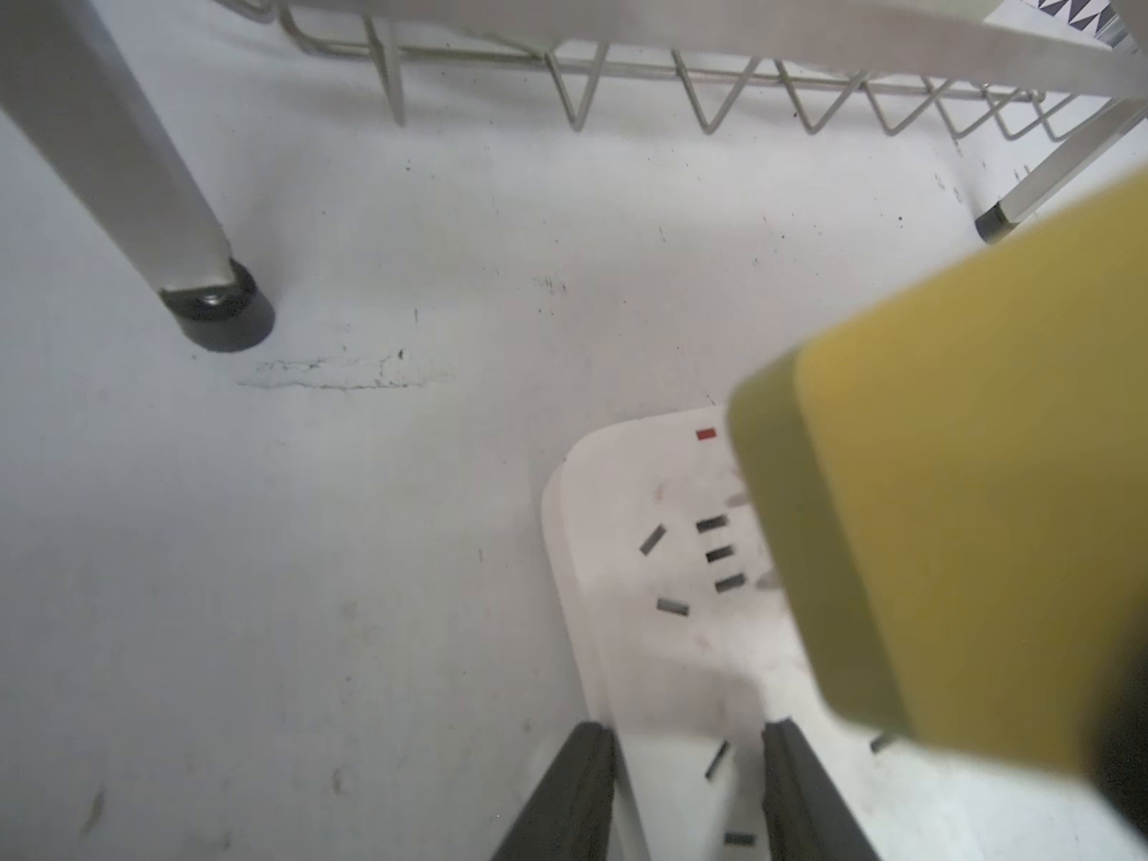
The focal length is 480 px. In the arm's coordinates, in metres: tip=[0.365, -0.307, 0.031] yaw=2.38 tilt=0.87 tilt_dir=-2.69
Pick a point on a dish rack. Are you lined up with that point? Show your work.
Dish rack: pixel (125, 163)
Spot straight below the gripper: (639, 715)
Gap right in the image ≈ -0.086 m
Gap up in the image ≈ 0.073 m
Image right, in the arm's axes = (cos(yaw), sin(yaw)) = (cos(2.38), sin(2.38)) = (-0.724, 0.690)
Image up, in the arm's axes = (-sin(yaw), cos(yaw)) = (-0.690, -0.724)
Move = gap right × image right + gap up × image up = -0.086 × (-0.724, 0.690) + 0.073 × (-0.690, -0.724) = (0.012, -0.112) m
New position = tip + move = (0.365, -0.307) + (0.012, -0.112) = (0.377, -0.419) m
Length of the move = √(0.012² + (-0.112)²) = 0.113 m
Lined up (within 0.02 m)? 0.113 ≥ 0.02, so no
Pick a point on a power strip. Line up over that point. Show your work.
Power strip: pixel (647, 596)
Spot straight below the gripper: (639, 715)
Gap right in the image ≈ 0.001 m
Gap up in the image ≈ 0.021 m
Image right, in the arm's axes = (cos(yaw), sin(yaw)) = (cos(2.38), sin(2.38)) = (-0.724, 0.690)
Image up, in the arm's axes = (-sin(yaw), cos(yaw)) = (-0.690, -0.724)
Move = gap right × image right + gap up × image up = 0.001 × (-0.724, 0.690) + 0.021 × (-0.690, -0.724) = (-0.015, -0.015) m
New position = tip + move = (0.365, -0.307) + (-0.015, -0.015) = (0.350, -0.322) m
Length of the move = √((-0.015)² + (-0.015)²) = 0.021 m
Lined up already (within 0.02 m)? 0.021 ≥ 0.02, so no
